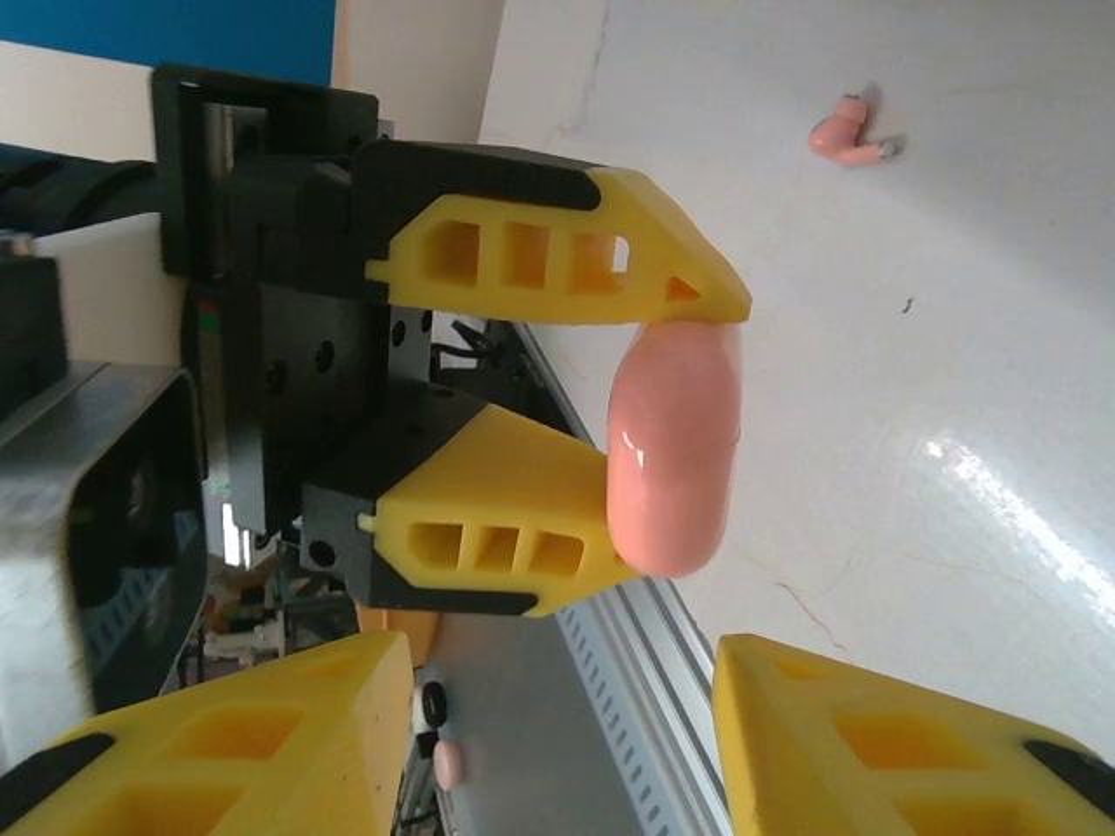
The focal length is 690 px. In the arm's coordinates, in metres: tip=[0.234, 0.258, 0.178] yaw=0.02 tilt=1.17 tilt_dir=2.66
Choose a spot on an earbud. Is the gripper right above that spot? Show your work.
Earbud: pixel (847, 134)
Going straight down, the gripper lands at: (564, 662)
Error right in the picture ≈ -0.092 m, after correcting for the viewing angle (in raw pixels, the point is right of the landing spot)
Error up in the picture ≈ 0.135 m
Picture right, in the arm's axes = (cos(yaw), sin(yaw)) = (cos(0.02), sin(0.02)) = (1.000, 0.020)
Picture up, in the arm's axes = (-sin(yaw), cos(yaw)) = (-0.020, 1.000)
Move = error right × picture right + error up × picture up = -0.092 × (1.000, 0.020) + 0.135 × (-0.020, 1.000) = (-0.095, 0.133) m
Goal = tip + move = (0.234, 0.258) + (-0.095, 0.133) = (0.139, 0.391) m
Distance to move = √((-0.095)² + 0.133²) = 0.163 m
Lined up (within 0.02 m)? 0.163 ≥ 0.02, so no
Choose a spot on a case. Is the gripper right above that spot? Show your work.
Case: pixel (676, 450)
Going straight down, the gripper lands at: (564, 662)
Error right in the picture ≈ -0.003 m
Error up in the picture ≈ 0.029 m
Picture right, in the arm's axes = (cos(yaw), sin(yaw)) = (cos(0.02), sin(0.02)) = (1.000, 0.020)
Picture up, in the arm's axes = (-sin(yaw), cos(yaw)) = (-0.020, 1.000)
Move = error right × picture right + error up × picture up = -0.003 × (1.000, 0.020) + 0.029 × (-0.020, 1.000) = (-0.004, 0.029) m
Goal = tip + move = (0.234, 0.258) + (-0.004, 0.029) = (0.230, 0.287) m
Distance to move = √((-0.004)² + 0.029²) = 0.029 m
Lined up (within 0.02 m)? 0.029 ≥ 0.02, so no
